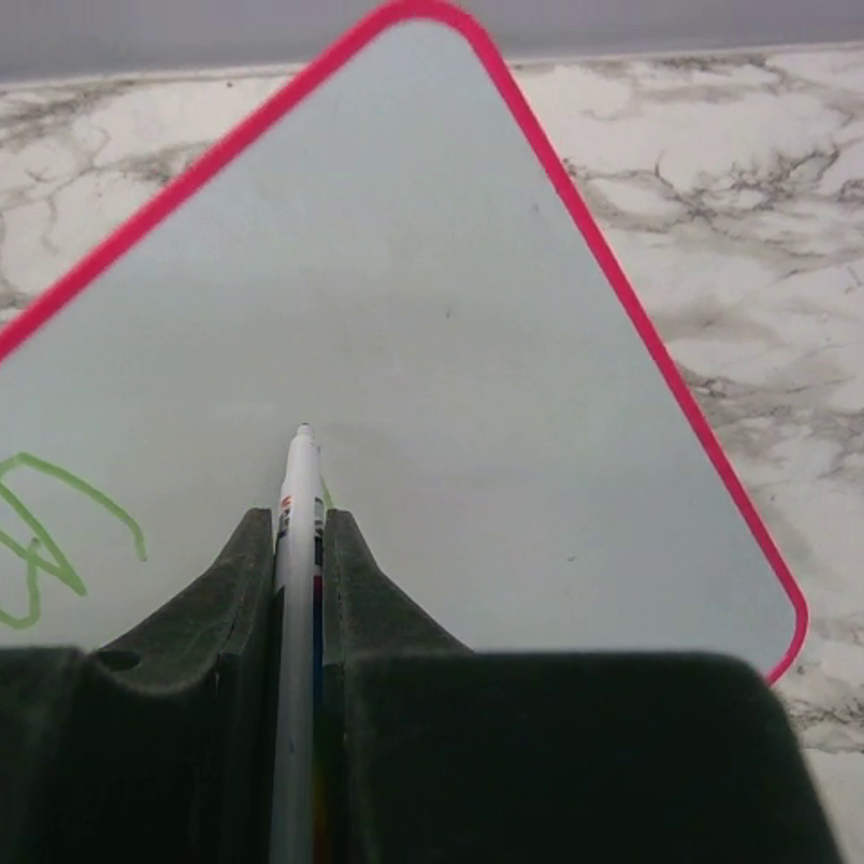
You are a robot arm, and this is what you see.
**Question:** Along the gripper's pointing direction, how far is the fingertip plane from the whiteboard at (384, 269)?
**Answer:** 8.2 centimeters.

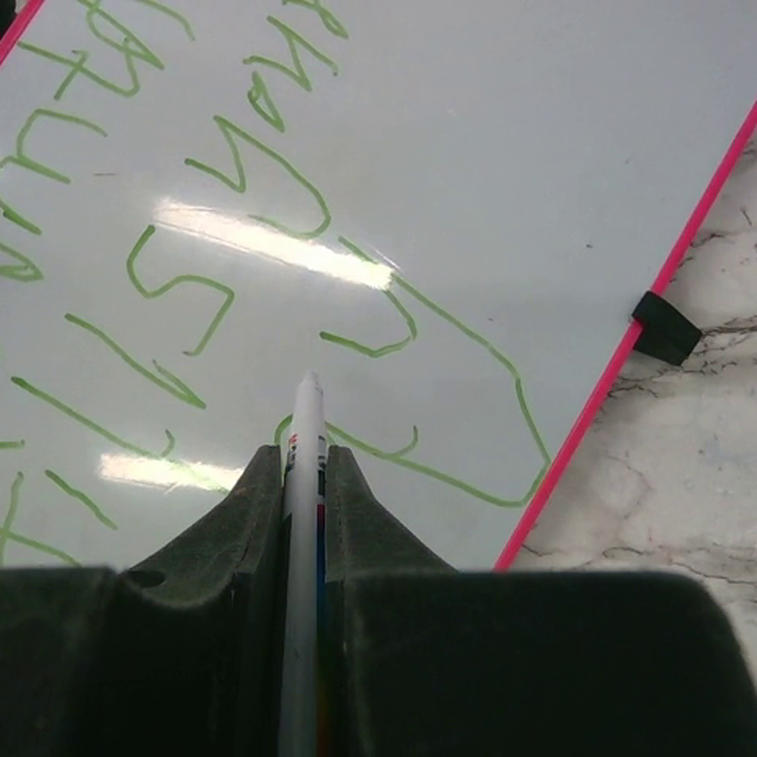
**Question:** Along the gripper's pointing direction, how far is the fingertip plane from the whiteboard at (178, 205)?
**Answer:** 14.5 centimeters.

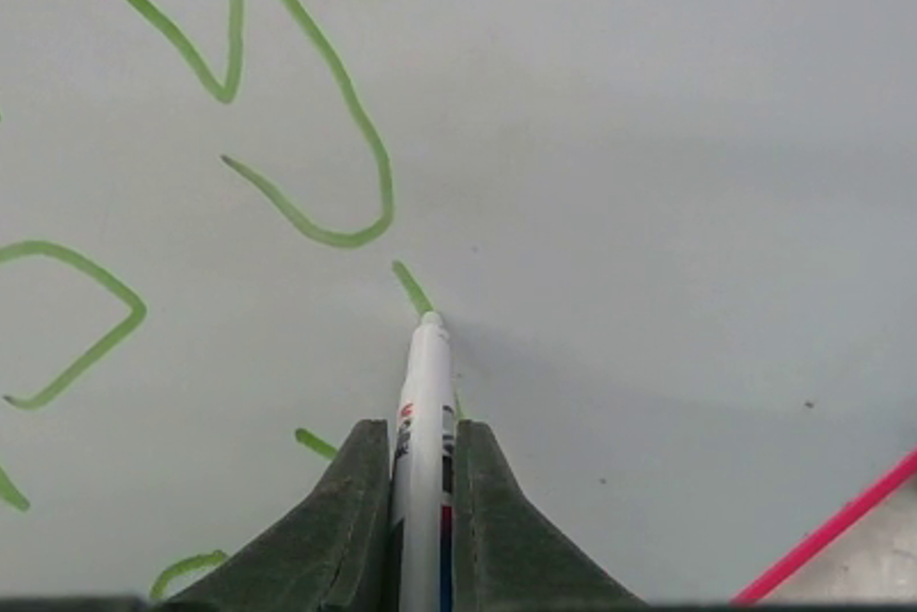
**Question:** Along the gripper's pointing direction, how far is the fingertip plane from the white marker?
**Answer:** 1.0 centimeters.

